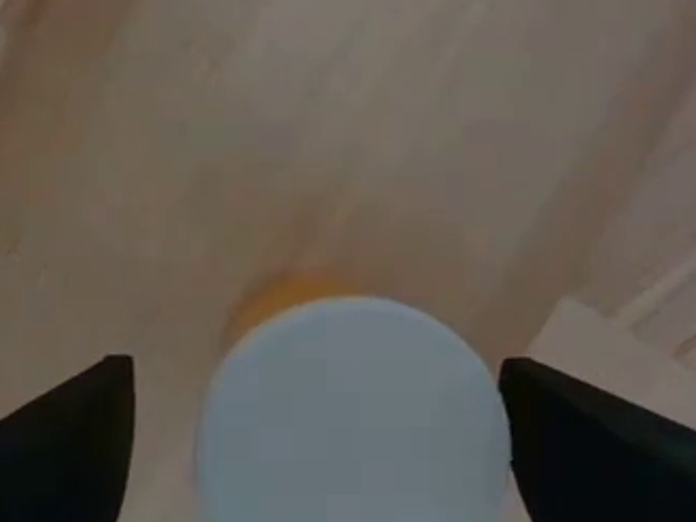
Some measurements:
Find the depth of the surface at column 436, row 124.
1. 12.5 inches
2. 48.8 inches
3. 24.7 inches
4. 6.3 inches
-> 4
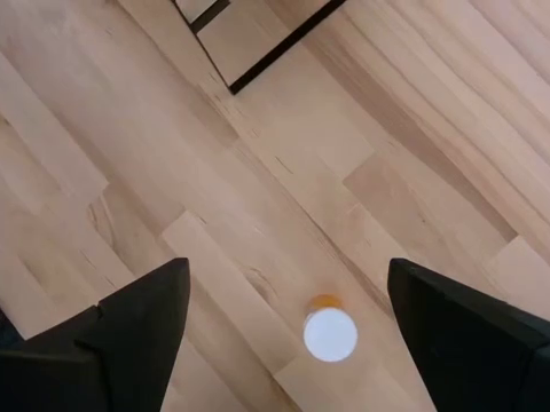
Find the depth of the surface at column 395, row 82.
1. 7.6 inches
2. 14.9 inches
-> 2
